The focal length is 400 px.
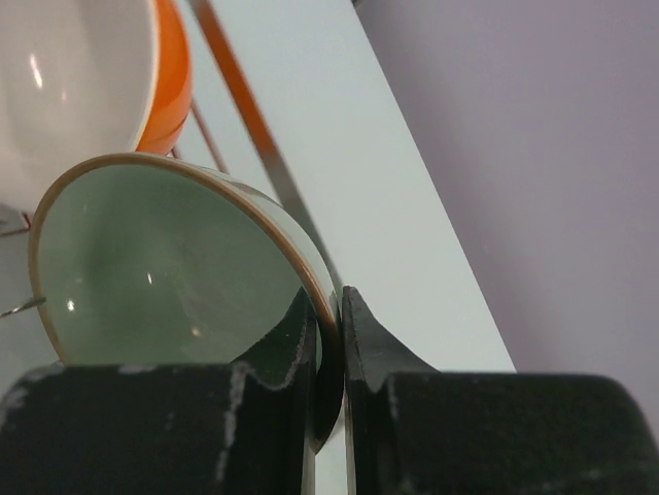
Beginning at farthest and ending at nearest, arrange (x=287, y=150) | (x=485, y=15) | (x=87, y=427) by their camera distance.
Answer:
(x=485, y=15)
(x=287, y=150)
(x=87, y=427)

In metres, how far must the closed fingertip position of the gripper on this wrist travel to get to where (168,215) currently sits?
0.076

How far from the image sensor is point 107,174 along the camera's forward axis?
5.74 inches

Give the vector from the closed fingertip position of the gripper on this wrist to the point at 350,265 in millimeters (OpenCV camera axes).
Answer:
(17, 2, 195)

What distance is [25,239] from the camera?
0.686 feet

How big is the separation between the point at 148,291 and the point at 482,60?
417mm

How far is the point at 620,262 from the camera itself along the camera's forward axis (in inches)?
16.17

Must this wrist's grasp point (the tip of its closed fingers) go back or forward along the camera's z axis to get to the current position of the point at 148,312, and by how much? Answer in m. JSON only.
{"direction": "forward", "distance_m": 0.032}

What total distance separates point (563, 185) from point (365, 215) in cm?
22.0

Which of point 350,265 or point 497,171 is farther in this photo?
point 497,171

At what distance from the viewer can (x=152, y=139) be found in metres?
0.192

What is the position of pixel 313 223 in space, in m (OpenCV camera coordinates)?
(-0.015, -0.016, 0.334)

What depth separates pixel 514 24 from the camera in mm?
409

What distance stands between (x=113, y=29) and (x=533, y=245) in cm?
44.1

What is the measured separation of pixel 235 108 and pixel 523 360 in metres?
0.445

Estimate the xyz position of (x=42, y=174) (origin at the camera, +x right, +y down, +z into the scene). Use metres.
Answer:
(-0.144, -0.034, 0.203)

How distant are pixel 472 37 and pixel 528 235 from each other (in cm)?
22.6

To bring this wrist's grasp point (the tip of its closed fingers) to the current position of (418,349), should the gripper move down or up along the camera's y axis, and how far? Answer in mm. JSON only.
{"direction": "down", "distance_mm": 79}

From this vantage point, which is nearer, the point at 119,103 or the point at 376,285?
the point at 119,103

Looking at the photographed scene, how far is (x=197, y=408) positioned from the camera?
3.5 cm

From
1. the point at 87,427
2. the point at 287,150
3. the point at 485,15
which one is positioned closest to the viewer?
the point at 87,427

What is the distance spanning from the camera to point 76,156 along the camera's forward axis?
200mm

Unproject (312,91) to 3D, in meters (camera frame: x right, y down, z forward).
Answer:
(-0.018, -0.143, 0.385)

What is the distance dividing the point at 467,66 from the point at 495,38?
0.123 feet

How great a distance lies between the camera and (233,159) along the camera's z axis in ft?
0.998

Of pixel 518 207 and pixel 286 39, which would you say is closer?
pixel 286 39

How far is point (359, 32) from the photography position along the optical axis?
0.467m
